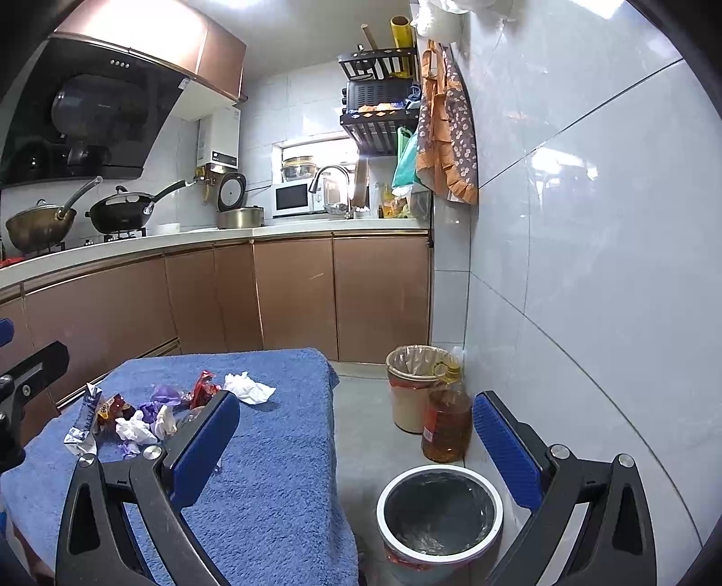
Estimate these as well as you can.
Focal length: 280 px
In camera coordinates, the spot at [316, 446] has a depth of 14 inches.
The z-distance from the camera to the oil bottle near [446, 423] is 31 inches.
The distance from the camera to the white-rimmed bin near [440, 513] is 20 inches.
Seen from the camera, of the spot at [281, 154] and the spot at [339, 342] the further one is the spot at [281, 154].
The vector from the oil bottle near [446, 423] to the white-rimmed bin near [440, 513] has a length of 12 inches.
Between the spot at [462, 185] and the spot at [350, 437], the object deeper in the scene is the spot at [350, 437].
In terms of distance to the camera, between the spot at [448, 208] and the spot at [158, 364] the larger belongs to the spot at [448, 208].
